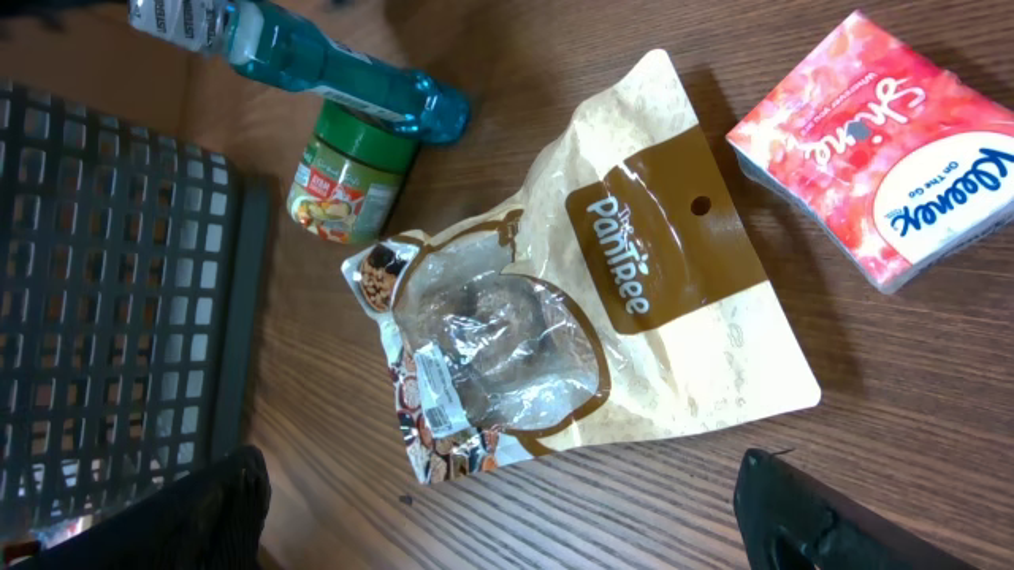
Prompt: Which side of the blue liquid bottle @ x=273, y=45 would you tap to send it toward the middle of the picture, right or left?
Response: left

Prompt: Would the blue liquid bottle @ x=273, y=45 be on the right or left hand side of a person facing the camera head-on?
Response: right

